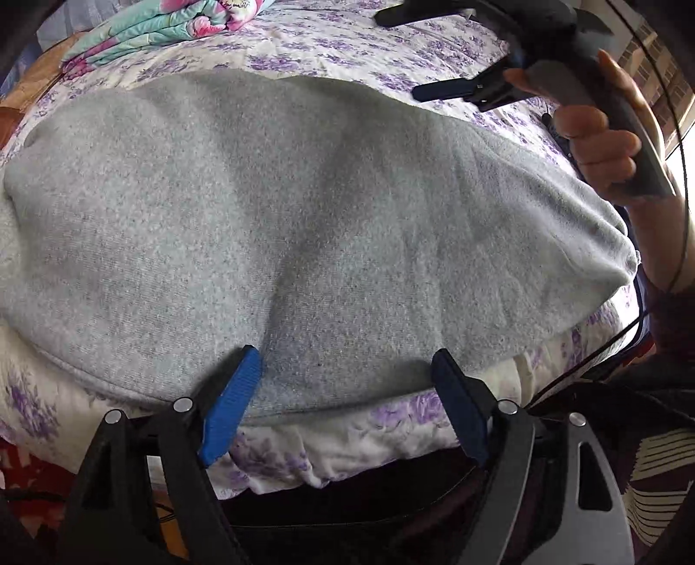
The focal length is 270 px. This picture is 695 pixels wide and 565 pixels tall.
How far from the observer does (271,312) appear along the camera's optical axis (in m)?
0.12

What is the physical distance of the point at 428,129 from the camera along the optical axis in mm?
166

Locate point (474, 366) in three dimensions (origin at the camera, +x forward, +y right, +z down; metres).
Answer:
(0.130, 0.071, 0.045)

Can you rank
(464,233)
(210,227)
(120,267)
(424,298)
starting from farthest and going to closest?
(464,233)
(424,298)
(210,227)
(120,267)

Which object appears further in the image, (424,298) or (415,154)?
(415,154)

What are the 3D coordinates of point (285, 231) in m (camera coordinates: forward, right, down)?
(0.129, -0.030, -0.027)

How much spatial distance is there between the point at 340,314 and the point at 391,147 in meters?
0.11

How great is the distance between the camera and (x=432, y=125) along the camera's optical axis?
16.7cm

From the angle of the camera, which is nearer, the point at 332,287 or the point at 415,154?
the point at 332,287

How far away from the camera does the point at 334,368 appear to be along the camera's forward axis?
0.12 meters

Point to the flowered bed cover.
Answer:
(329, 44)

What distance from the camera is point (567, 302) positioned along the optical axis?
0.15 m

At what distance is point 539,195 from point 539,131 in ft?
1.13

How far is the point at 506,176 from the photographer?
0.592 ft

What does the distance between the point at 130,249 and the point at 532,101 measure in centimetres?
88.7

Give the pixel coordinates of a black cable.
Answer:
(584, 362)

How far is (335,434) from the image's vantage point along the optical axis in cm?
11.0

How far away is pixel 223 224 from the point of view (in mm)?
117

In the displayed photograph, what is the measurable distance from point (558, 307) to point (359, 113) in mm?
201
